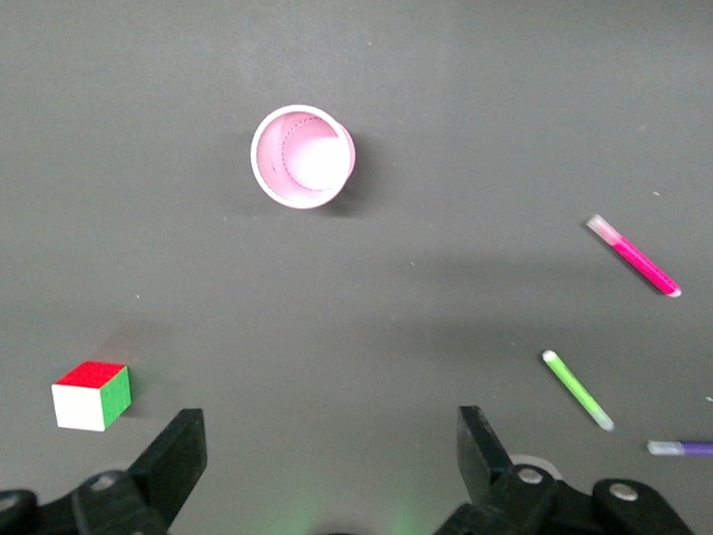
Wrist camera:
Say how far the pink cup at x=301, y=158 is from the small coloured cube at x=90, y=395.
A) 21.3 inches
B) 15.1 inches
B)
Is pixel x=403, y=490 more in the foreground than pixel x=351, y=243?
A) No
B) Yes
A)
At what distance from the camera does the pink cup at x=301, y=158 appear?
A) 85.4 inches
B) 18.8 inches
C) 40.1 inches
B)
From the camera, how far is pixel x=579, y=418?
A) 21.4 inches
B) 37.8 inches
A)
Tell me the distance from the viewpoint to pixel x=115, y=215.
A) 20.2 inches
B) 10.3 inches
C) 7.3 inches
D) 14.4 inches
A)
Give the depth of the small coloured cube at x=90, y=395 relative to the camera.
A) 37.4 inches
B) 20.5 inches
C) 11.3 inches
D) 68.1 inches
B)
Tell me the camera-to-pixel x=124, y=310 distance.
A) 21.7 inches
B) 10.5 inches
A)
